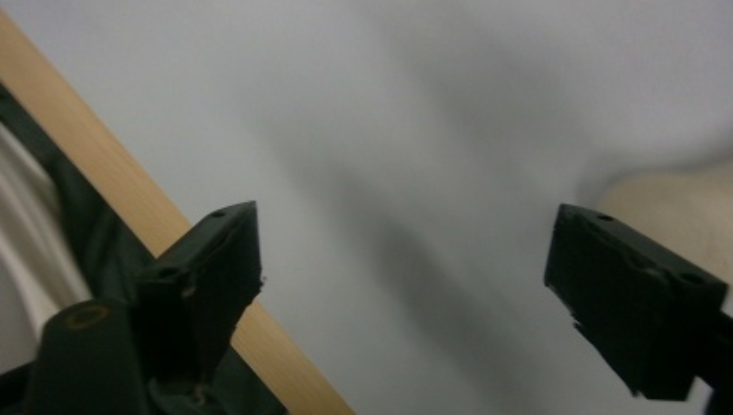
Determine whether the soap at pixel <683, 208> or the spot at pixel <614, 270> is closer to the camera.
the spot at pixel <614, 270>
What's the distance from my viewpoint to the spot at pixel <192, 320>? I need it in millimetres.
65 mm
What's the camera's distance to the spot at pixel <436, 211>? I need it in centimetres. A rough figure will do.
16 cm
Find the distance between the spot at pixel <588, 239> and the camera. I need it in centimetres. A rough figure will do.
8 cm
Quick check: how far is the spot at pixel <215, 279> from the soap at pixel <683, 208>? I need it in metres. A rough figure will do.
0.17 m
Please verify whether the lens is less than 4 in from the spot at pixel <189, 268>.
yes
